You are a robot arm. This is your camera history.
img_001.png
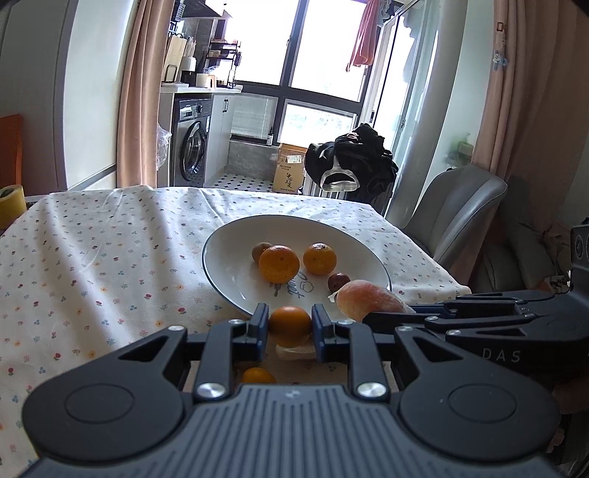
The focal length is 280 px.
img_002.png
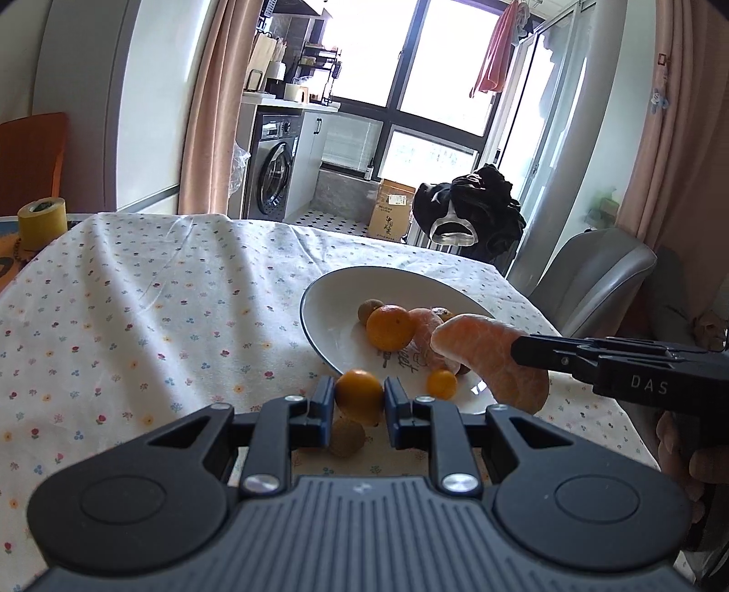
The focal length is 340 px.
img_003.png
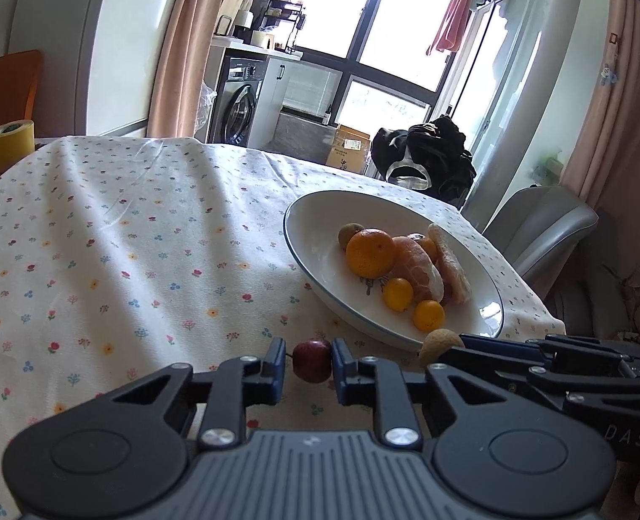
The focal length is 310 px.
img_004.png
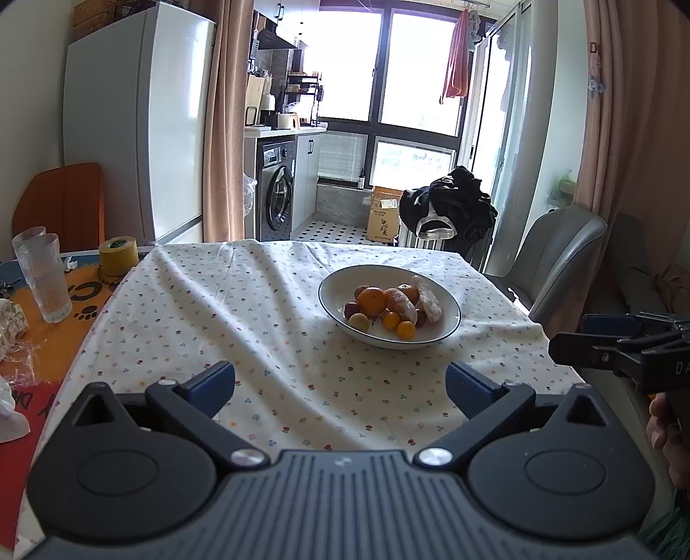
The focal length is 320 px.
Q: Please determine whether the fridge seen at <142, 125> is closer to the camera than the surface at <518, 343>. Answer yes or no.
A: No.
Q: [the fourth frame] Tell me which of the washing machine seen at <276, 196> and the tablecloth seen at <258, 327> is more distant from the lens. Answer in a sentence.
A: It would be the washing machine.
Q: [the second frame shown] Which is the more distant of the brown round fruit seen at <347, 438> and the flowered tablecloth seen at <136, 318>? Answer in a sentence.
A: The flowered tablecloth is the more distant one.
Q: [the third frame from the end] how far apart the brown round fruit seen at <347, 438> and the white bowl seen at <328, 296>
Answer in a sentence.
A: It's about 14.9 cm.
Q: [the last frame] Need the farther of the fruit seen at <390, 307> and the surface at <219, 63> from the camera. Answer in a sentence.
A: The surface at <219, 63> sits farther back.
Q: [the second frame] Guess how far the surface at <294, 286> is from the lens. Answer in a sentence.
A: The camera is 37.5 cm from the surface at <294, 286>.
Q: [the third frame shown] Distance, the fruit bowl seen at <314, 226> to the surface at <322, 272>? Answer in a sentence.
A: It's about 4.9 cm.
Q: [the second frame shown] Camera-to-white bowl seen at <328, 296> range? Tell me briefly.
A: About 32.0 cm.
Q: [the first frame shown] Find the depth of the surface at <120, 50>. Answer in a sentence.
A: I'd estimate 72.7 cm.
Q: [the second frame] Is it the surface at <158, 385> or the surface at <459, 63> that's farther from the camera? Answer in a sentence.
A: The surface at <459, 63> is further.
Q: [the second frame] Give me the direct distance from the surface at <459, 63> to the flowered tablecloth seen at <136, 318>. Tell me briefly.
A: approx 287.3 cm
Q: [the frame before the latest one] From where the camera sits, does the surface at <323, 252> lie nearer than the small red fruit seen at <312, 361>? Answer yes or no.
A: No.
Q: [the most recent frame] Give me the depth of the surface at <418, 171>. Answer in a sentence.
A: I'd say 286.8 cm.
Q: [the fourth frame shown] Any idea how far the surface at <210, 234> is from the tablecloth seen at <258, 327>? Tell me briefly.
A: Close to 106.0 cm.
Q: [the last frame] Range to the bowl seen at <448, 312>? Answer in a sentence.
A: The bowl seen at <448, 312> sits about 46.9 cm away.
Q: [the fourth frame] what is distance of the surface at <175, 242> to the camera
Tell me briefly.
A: 111.4 cm.
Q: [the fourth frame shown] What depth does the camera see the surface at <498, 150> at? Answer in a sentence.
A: It's about 152.6 cm away.
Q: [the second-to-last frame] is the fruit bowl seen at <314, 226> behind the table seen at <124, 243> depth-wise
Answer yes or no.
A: Yes.
